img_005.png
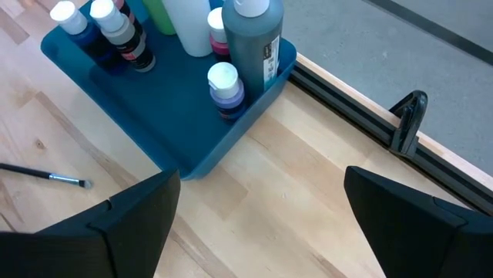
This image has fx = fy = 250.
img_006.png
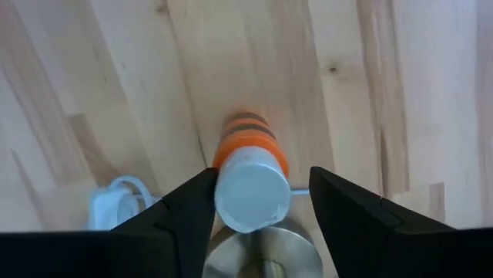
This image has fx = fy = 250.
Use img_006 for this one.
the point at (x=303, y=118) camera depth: 18 centimeters
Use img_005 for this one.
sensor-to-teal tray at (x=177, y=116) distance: 32 centimeters
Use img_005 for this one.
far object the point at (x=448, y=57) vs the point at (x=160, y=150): the point at (x=448, y=57)
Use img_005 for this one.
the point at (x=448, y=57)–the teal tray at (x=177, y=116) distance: 146 centimeters
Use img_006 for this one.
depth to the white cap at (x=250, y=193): 9 centimeters
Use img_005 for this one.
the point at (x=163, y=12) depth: 32 centimeters
